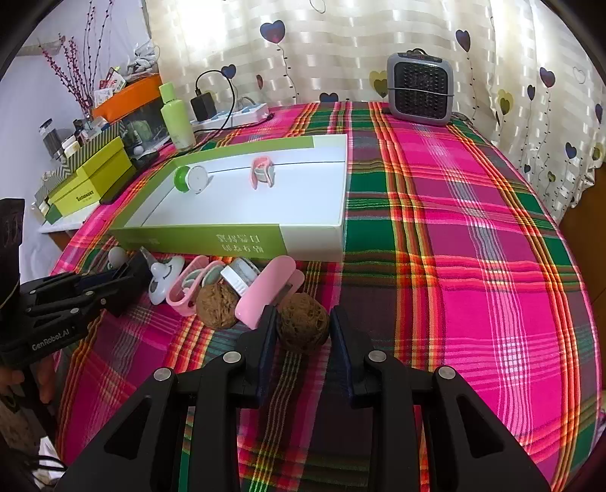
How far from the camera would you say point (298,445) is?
Maybe 88 mm.
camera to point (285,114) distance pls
434 mm, roughly.
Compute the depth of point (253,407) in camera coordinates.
It's roughly 65 mm from the lens.
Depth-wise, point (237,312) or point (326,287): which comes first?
The nearer one is point (237,312).
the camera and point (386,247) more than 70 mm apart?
yes
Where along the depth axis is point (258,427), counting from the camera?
About 97 mm from the camera.
